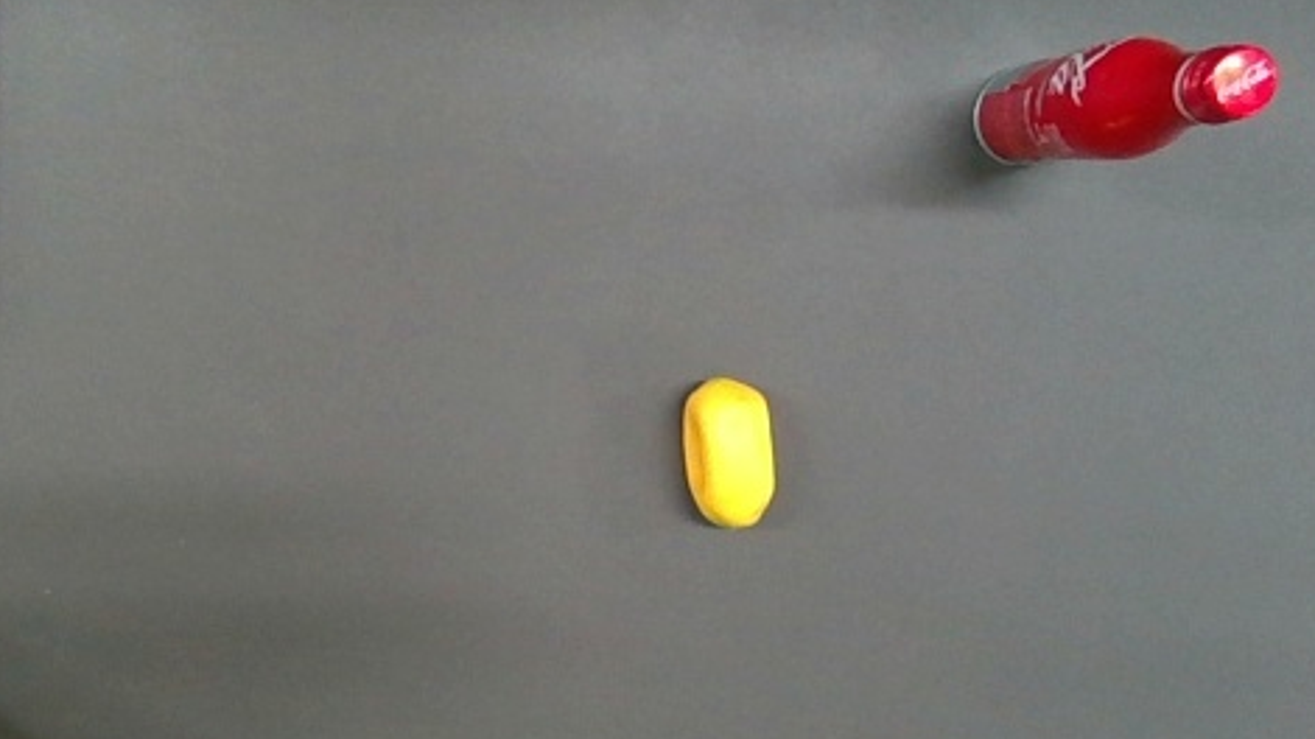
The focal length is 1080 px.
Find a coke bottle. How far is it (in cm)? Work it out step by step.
Position in the image: (1117, 102)
Endpoints: (1112, 44), (1140, 155)
Apparent size = sqrt((1140 - 1112)^2 + (155 - 44)^2) = 114 px
Actual size: about 4.9 cm
Distance = focal length * actual size / apparent size = 1080 * 4.9 / 114 = 46.4 cm
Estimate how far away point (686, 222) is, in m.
0.58
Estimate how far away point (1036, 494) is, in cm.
61.2
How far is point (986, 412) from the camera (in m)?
0.60
